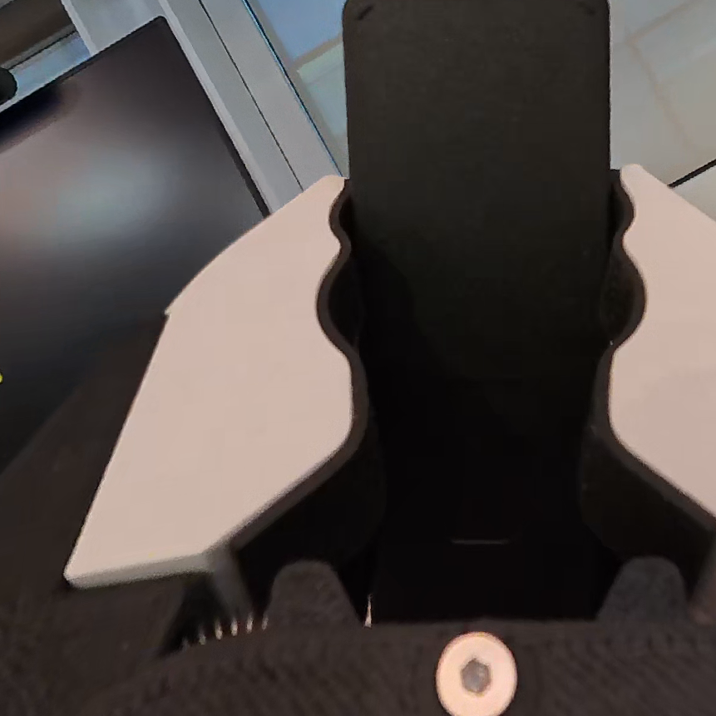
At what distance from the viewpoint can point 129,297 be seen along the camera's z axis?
5.912 ft

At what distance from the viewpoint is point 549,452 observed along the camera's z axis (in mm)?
126

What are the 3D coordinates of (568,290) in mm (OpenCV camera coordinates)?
(37, -12, 114)

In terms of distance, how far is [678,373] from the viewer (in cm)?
7.7

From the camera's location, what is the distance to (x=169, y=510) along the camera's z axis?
7.6 centimetres

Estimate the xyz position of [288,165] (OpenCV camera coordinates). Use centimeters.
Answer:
(-30.9, -90.3, 310.7)

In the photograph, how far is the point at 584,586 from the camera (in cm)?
13.2

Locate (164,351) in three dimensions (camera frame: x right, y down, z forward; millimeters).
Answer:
(-23, -2, 93)

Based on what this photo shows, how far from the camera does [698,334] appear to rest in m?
0.081

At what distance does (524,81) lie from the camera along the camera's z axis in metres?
0.102

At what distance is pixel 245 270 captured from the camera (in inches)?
4.08

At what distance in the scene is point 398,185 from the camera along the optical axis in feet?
0.370
